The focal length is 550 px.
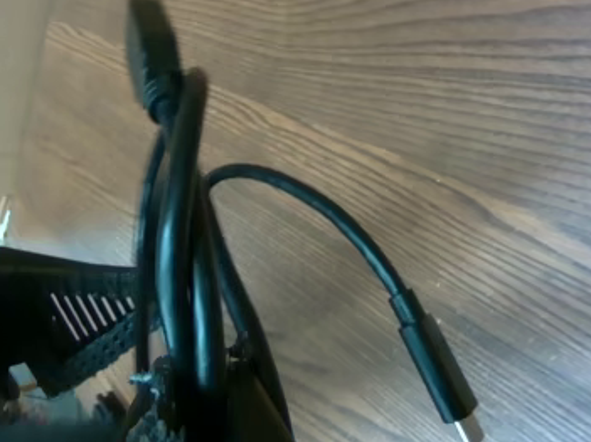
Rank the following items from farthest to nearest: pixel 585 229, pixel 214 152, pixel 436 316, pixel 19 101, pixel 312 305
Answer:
pixel 19 101
pixel 214 152
pixel 312 305
pixel 436 316
pixel 585 229

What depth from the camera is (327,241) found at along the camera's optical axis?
0.41 m

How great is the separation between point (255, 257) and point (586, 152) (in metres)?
0.25

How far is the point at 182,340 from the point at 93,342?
14.4cm

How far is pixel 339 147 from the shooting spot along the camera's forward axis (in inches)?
16.07

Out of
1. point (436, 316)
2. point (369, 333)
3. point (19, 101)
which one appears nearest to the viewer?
point (436, 316)

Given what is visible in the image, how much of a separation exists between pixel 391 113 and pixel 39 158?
588 millimetres

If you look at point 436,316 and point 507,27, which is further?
point 436,316

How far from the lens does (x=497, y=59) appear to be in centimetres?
33.5

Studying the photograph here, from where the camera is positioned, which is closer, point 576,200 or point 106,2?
point 576,200

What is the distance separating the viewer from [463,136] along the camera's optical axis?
348 mm

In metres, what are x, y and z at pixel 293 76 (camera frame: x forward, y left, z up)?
(0.439, 0.002, 0.117)

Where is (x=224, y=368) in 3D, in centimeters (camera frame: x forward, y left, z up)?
(8.2, 1.1, -2.2)

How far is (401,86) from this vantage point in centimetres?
37.6

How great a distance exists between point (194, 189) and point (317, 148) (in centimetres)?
34.4

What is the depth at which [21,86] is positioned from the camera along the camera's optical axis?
30.40 inches

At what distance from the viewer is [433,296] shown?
360mm

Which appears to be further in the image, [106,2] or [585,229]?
[106,2]

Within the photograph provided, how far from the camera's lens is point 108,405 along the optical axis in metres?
0.59

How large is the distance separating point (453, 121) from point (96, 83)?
472mm

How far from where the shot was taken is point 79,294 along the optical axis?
0.20 meters

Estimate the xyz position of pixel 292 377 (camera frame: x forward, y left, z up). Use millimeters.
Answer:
(435, 4, -121)

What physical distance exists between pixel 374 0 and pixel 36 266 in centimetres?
30.4
